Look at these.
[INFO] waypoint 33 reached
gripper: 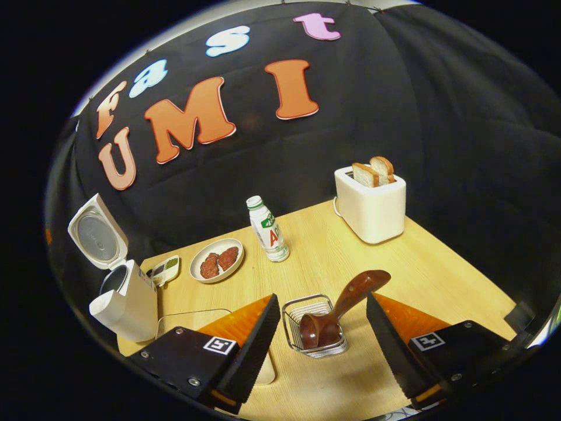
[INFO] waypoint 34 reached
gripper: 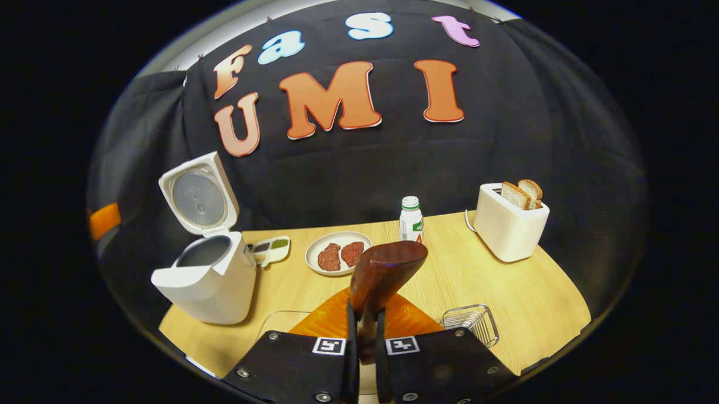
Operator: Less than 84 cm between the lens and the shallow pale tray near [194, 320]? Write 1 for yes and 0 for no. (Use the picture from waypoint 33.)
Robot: 1
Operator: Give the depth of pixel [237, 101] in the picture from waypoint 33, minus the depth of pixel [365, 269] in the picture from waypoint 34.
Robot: 45.8 cm
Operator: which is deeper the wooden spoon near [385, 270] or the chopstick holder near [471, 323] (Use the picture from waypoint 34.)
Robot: the chopstick holder
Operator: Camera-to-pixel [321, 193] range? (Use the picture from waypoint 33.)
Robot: 70.8 cm
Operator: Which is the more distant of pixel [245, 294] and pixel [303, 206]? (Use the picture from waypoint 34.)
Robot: pixel [303, 206]
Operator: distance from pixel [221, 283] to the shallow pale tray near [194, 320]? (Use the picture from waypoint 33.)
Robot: 14.1 cm
